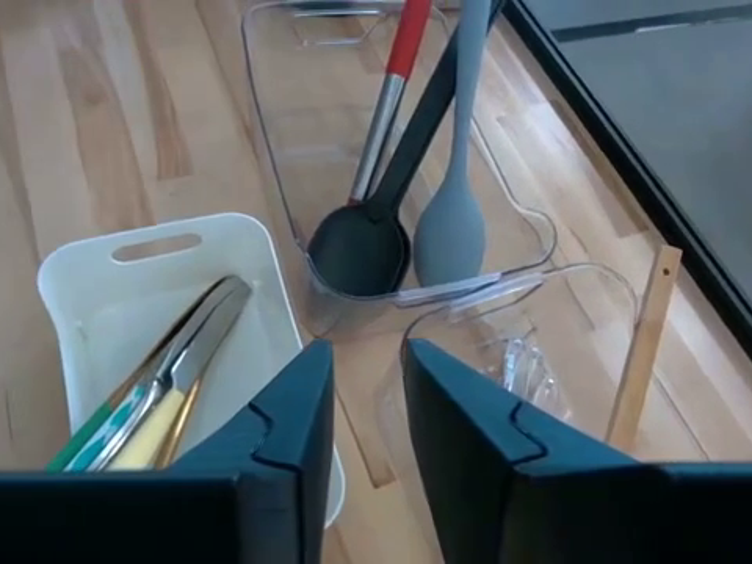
What move in the plane at right angles to the fingers makes the tool tip face the red-handled utensil at (x=398, y=65) head-on?
4.2 cm to the right, 7.2 cm up.

In which lateral direction, left or right, does the grey spoon at (x=456, y=235) sit relative to the gripper?
Right.

find the forward offset of the black ladle at (x=362, y=253) from the fingertips along the gripper's pointing direction
26.7 cm.

If the end effector travels 60 cm straight along where it's pointed, does it stop short of the red-handled utensil at (x=398, y=65)? Write 1 for yes and 0 for no.
0

How far away does the grey spoon at (x=456, y=235) sit from the point where this was shot?
39.3 cm.

hand lined up w/ the black ladle at (x=362, y=253) to within 3 cm? Write 1 for yes and 0 for no.
0

